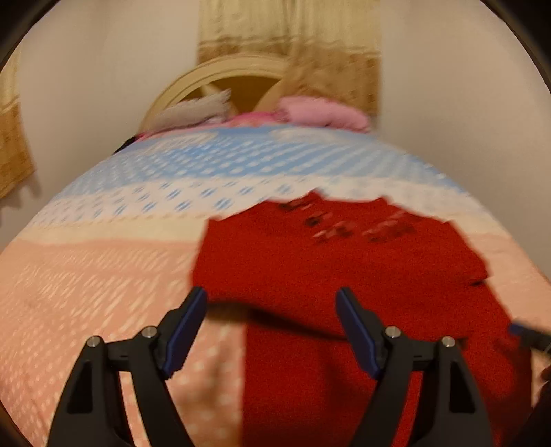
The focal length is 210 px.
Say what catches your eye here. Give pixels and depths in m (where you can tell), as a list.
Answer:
- bedspread [86,275]
- red knitted garment [310,261]: 0.227 m

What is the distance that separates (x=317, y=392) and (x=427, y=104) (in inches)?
85.05

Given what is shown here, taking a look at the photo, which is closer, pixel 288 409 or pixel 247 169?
pixel 288 409

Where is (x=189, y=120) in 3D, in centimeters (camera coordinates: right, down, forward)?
(-52.7, -76.0, 117.6)

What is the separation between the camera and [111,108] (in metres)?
1.259

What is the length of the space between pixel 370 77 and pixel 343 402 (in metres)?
1.953

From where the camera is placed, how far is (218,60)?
3.782 feet

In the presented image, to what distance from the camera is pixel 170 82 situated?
1.236 meters

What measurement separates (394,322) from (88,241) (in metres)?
0.469

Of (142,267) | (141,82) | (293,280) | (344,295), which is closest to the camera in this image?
(344,295)

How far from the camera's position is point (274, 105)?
139.7 cm

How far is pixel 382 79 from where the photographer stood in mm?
1233

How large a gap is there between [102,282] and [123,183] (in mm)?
374

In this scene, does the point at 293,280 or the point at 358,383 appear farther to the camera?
the point at 293,280

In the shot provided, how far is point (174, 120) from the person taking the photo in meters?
1.159

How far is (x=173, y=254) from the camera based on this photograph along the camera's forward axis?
260 millimetres

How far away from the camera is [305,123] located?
1049 millimetres

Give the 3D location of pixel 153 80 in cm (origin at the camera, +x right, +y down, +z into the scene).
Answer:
(-96.8, -129.3, 119.8)
